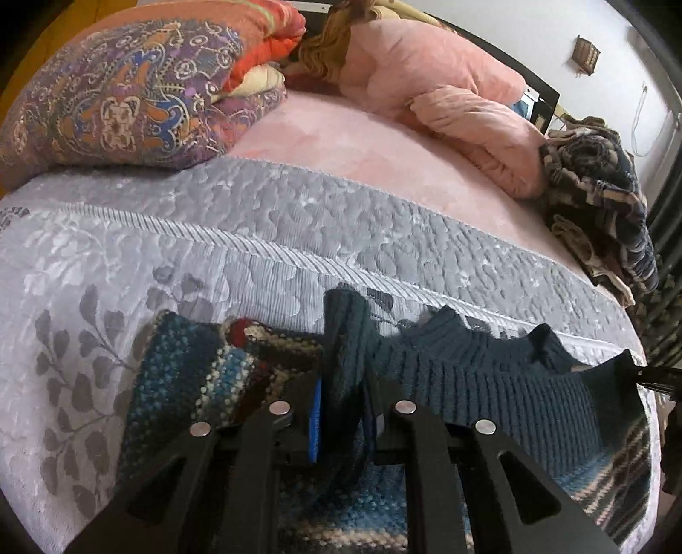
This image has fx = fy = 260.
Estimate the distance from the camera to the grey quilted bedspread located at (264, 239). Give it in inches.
7.7 in
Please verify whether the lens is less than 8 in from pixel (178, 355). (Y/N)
Y
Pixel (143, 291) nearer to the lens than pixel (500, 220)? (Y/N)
Y
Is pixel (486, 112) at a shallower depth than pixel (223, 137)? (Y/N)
N
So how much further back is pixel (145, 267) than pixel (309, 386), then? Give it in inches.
2.5 in
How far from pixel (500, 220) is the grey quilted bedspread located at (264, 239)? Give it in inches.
14.7 in
